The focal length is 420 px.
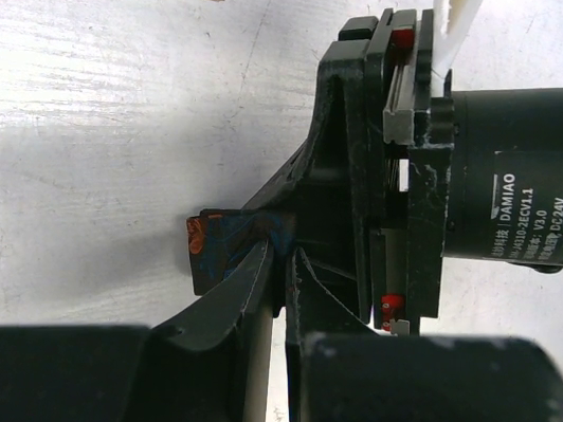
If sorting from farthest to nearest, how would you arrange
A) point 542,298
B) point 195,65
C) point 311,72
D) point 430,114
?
1. point 542,298
2. point 311,72
3. point 195,65
4. point 430,114

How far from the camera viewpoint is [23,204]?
6.57 inches

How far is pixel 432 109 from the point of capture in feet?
0.31

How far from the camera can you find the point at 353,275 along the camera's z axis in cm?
15.3

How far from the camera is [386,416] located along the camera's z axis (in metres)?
0.03

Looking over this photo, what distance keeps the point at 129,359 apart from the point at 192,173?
0.17 m

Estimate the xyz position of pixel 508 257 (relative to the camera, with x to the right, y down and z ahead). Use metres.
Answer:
(0.071, 0.015, 0.127)

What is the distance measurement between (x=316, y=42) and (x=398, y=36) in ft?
0.38

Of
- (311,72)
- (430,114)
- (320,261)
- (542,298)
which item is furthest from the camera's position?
(542,298)

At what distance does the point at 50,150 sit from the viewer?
168 millimetres

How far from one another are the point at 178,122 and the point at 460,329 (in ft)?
0.91

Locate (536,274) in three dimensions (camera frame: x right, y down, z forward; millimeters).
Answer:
(241, 60, 384)

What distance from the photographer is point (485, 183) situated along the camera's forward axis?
0.12 m

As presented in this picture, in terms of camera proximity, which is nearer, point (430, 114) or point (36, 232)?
point (430, 114)

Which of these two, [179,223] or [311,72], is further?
[311,72]

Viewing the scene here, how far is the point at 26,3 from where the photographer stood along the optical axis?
0.513 ft

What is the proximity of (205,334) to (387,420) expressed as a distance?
4.9 centimetres

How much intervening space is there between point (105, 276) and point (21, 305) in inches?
1.30

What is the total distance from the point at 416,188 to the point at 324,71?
3.9cm

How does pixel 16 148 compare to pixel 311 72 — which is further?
pixel 311 72

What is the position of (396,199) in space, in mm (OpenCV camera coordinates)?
(36, -4, 129)

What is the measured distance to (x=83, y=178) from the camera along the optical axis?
17.6cm

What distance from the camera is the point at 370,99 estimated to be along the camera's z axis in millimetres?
106
